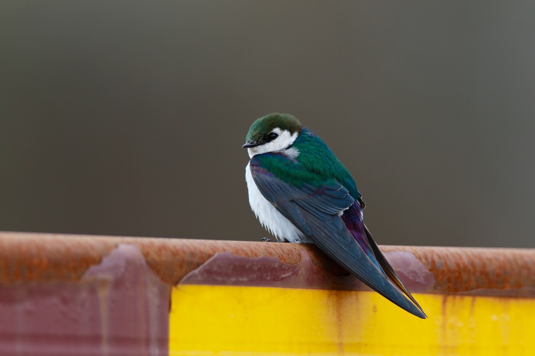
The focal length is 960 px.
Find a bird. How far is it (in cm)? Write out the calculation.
Position in the image: (315, 202)
Endpoints: (251, 125), (421, 317)
Span in pixels = sqrt((421 - 251)**2 + (317 - 125)**2) = 256 px
Physical span ~ 11.8 cm
Depth = focal length * physical span / span in pixels = 960 * 11.8 / 256 = 44.2 cm
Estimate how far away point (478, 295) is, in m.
0.317
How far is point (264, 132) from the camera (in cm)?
51.4
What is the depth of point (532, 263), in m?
0.326
